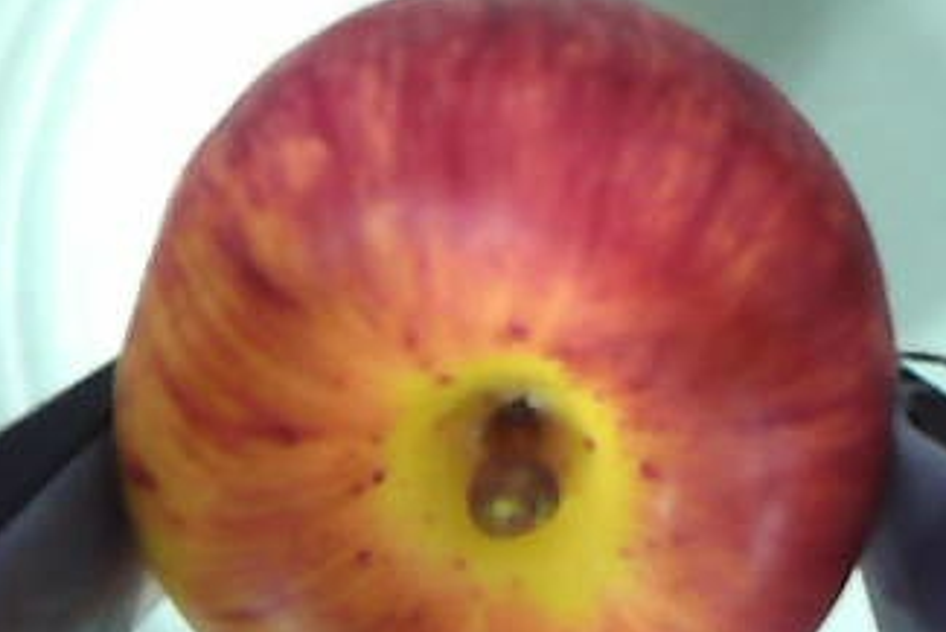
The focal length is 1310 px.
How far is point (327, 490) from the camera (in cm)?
10.5
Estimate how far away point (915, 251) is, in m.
0.17
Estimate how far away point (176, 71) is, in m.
0.18
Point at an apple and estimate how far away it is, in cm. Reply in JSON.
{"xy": [505, 397], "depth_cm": 10.8}
